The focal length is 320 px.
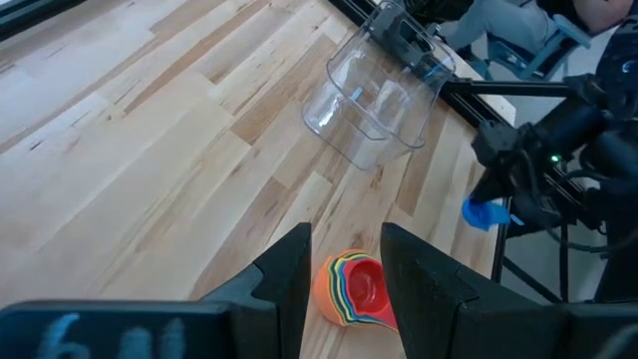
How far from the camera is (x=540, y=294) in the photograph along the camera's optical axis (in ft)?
6.406

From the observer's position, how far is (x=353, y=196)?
0.484m

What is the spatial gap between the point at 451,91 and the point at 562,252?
217.1cm

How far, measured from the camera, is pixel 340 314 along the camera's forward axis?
0.352m

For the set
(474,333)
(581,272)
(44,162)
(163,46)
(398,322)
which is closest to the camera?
(474,333)

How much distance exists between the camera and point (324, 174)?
476 mm

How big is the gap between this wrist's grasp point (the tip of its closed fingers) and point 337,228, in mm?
346

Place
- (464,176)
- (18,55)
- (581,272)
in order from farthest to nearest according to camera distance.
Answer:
(581,272) → (464,176) → (18,55)

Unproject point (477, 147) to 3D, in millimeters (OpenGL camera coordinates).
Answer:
(211, 48, -435)

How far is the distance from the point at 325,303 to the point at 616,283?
2664mm

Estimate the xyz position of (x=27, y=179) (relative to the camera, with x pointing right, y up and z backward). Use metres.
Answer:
(-0.286, 0.003, -0.312)

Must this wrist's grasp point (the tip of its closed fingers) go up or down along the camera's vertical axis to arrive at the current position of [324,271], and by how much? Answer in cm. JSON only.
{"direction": "down", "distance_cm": 8.6}

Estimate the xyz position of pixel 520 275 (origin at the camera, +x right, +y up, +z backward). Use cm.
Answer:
(120.3, -56.2, -192.7)

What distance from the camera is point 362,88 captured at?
22.97 inches

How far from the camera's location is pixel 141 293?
32.0 cm

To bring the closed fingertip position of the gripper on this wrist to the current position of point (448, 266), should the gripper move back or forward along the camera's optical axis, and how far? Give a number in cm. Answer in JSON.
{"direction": "back", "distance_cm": 3.6}

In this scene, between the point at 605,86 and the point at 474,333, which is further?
the point at 605,86

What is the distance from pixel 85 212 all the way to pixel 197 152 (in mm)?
134

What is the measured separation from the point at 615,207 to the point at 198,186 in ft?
2.853

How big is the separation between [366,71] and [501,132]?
0.898 feet

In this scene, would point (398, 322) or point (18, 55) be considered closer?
point (398, 322)

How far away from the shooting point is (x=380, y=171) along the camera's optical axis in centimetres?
53.0

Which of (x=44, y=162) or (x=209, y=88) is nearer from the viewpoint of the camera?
(x=44, y=162)

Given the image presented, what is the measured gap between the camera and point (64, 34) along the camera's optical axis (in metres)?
0.378

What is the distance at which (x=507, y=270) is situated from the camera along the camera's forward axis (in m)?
1.893

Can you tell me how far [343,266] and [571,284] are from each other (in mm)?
2466

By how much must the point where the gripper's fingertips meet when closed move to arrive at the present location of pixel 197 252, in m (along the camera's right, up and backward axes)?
(-0.147, -0.059, -0.249)
